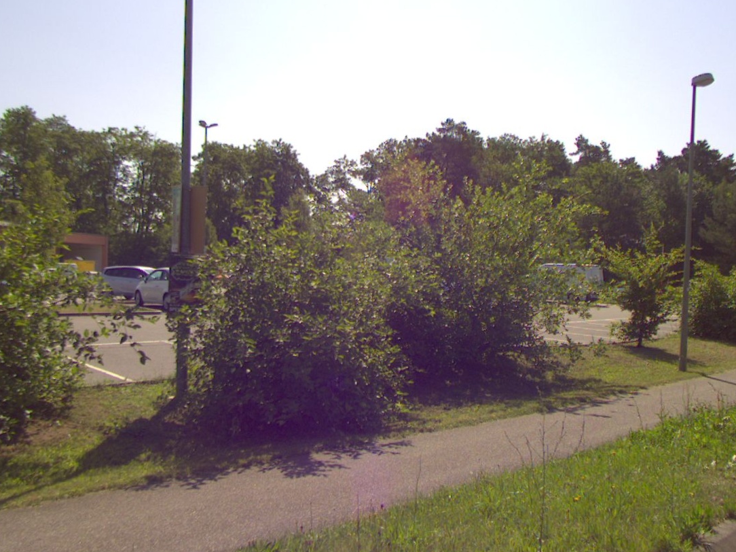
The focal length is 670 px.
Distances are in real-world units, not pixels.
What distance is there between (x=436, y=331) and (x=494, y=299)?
153 cm

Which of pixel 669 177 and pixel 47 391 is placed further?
pixel 669 177

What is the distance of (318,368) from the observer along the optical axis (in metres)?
8.03

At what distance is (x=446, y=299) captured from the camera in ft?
41.1

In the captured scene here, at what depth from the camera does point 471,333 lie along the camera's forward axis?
40.3 feet

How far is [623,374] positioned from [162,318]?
10.3m

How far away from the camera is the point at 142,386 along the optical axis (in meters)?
9.60

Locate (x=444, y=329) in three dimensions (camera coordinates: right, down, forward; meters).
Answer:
(1.35, 0.92, 12.05)

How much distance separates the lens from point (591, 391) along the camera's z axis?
1127 cm

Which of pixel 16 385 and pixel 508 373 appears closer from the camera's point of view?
pixel 16 385

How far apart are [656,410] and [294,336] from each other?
17.1 ft

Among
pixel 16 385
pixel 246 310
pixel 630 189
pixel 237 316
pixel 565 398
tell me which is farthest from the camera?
pixel 630 189

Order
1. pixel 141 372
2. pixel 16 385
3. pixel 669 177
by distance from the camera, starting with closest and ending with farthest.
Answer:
1. pixel 16 385
2. pixel 141 372
3. pixel 669 177

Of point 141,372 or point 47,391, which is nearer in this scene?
point 47,391

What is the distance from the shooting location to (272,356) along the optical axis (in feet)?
24.7

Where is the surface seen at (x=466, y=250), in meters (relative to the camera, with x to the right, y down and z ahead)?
(1.86, -0.46, 12.97)

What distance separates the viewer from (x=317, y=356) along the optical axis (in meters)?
7.79

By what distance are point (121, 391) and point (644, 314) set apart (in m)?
14.7

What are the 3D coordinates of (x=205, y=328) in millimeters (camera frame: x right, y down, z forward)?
(-1972, 617, 8064)

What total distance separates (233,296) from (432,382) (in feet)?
16.3

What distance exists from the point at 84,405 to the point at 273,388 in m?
2.46

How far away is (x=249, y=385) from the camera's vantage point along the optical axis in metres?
7.79

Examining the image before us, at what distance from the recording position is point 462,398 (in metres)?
10.5
